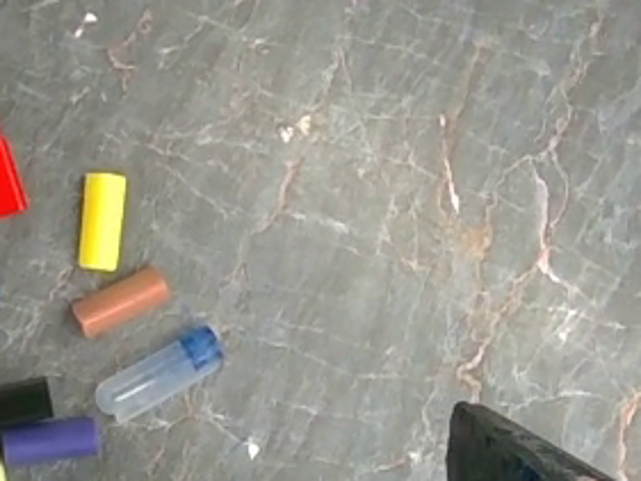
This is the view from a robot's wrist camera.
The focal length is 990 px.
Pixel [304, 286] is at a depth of 33.7 centimeters.
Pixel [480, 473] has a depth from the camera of 13.5 centimeters.
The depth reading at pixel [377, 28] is 34.5 centimeters.
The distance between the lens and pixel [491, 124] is 35.9 centimeters.
